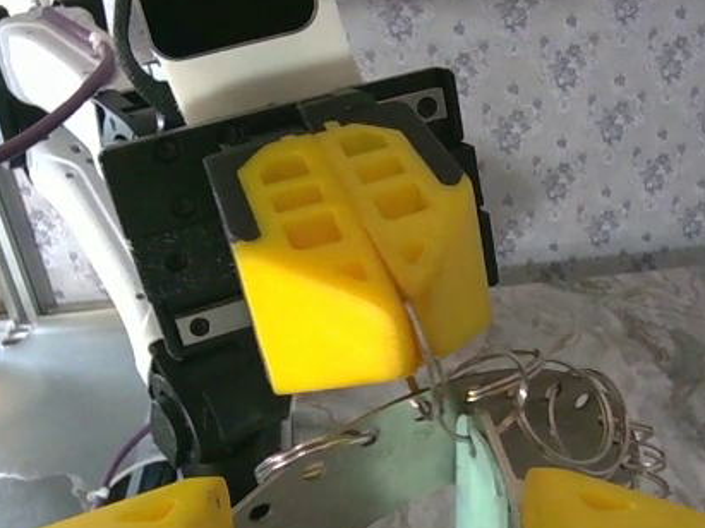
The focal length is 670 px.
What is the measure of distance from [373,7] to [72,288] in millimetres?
458

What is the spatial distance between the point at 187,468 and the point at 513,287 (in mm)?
430

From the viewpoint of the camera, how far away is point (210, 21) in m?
0.156

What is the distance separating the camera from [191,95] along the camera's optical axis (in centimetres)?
18.1

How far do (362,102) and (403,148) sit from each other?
2.5cm

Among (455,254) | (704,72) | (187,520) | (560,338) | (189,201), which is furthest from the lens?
(704,72)

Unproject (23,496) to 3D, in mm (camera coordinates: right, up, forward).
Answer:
(-256, -181, 528)

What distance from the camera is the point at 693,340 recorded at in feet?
2.077

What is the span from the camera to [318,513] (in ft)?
0.422

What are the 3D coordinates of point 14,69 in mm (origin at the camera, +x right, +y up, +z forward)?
(-220, 127, 437)

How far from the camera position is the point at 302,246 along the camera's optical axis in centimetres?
13.1

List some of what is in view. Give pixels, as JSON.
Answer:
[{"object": "keyring", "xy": [568, 414]}]

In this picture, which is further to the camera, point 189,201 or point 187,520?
point 189,201

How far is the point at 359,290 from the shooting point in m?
0.116

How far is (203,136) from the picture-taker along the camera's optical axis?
0.562ft

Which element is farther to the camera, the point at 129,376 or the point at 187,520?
the point at 129,376

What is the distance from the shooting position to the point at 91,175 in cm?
43.2

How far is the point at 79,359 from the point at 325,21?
59.3cm
